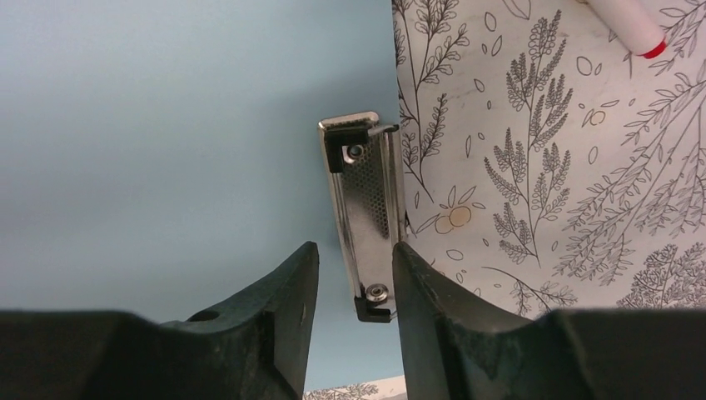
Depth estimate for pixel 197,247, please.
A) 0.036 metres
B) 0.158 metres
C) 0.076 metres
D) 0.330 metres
B
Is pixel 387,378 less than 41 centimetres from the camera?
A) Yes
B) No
A
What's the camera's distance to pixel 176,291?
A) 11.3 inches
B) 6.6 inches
B
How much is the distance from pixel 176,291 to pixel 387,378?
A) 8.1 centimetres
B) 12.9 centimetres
B
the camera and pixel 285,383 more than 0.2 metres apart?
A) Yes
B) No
B
